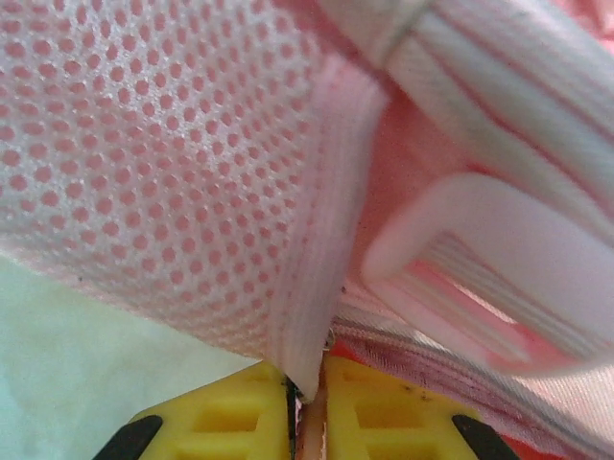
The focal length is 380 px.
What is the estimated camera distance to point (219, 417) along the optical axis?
0.234ft

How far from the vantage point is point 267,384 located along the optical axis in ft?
0.245

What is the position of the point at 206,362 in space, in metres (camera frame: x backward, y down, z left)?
(-0.120, 0.041, 0.032)

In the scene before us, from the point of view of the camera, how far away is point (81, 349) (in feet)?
0.379

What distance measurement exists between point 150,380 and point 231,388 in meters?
0.055

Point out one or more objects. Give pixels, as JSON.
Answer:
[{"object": "student bag", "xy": [173, 144]}]

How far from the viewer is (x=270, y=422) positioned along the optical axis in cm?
6.3

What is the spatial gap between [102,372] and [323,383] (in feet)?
0.248

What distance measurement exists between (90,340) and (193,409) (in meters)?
0.069

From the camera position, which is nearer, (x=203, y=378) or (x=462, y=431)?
(x=462, y=431)

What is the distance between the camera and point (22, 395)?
0.107 metres

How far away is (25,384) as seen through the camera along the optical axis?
10.9 cm

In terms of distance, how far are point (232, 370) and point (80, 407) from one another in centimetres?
4.4

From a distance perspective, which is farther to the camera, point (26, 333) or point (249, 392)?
point (26, 333)

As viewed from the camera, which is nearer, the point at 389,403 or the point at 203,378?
the point at 389,403

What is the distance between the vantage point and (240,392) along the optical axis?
2.86 inches

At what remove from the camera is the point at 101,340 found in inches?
4.63

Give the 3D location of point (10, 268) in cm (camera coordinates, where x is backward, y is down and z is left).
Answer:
(-12.3, 1.1, 9.8)
